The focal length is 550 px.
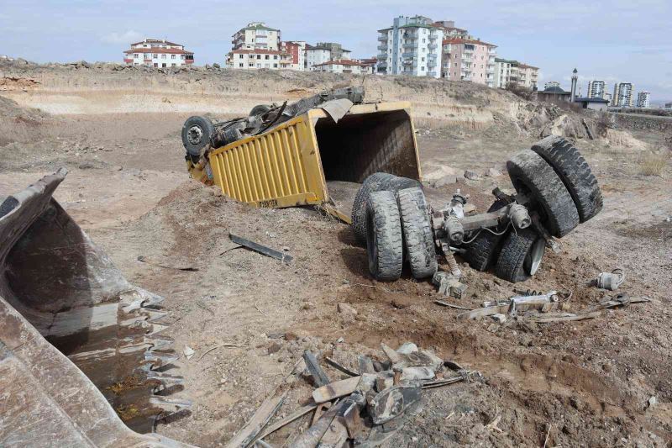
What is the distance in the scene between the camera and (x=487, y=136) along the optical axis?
22656 mm

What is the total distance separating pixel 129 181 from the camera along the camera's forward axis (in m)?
13.1

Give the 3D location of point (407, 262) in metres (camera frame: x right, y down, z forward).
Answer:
(0.78, 0.42, 5.95)

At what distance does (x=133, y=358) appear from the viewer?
3.99 m

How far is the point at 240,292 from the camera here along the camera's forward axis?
571 centimetres

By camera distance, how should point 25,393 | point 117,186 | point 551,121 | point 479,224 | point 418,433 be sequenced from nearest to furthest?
point 25,393
point 418,433
point 479,224
point 117,186
point 551,121

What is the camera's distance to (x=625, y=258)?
7160 millimetres

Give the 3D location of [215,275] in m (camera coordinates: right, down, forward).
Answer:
(-1.36, 0.58, 6.16)

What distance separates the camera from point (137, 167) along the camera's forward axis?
15.9 metres

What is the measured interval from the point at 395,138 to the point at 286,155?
2.15 m

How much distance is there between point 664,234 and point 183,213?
739 centimetres

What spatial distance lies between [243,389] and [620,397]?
2.60 m

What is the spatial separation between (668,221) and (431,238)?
598cm

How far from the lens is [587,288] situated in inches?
229

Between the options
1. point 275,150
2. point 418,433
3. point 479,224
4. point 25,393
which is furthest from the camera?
point 275,150

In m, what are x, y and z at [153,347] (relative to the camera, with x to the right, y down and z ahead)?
(-1.42, 0.96, 4.25)

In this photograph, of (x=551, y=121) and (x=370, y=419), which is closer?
(x=370, y=419)

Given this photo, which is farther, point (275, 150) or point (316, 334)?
point (275, 150)

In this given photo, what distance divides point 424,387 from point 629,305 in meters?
2.77

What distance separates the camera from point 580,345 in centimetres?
442

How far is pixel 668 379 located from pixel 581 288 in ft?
6.40

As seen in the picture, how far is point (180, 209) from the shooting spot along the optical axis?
324 inches

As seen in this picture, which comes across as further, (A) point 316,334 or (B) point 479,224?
(B) point 479,224
